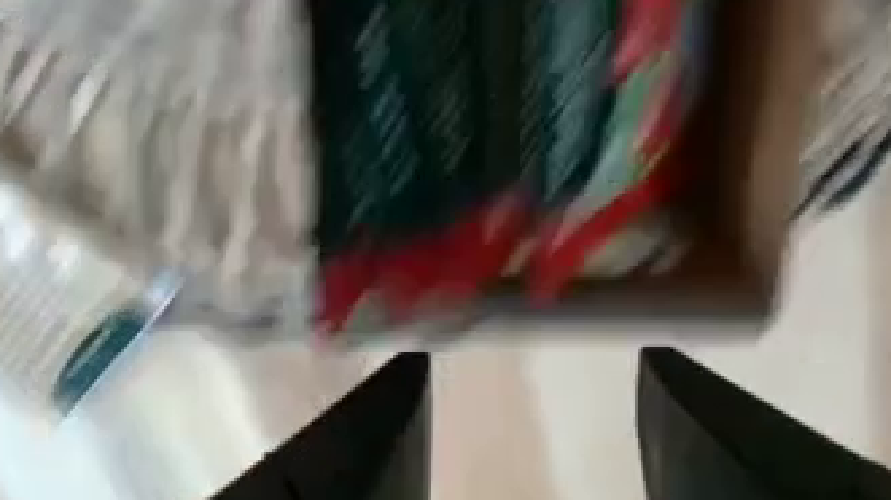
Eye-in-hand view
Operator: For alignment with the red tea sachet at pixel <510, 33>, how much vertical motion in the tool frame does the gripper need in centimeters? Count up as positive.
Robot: 4.1
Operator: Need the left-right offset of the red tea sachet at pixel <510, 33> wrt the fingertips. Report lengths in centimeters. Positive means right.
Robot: -0.3
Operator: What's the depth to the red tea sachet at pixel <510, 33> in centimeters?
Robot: 12.6
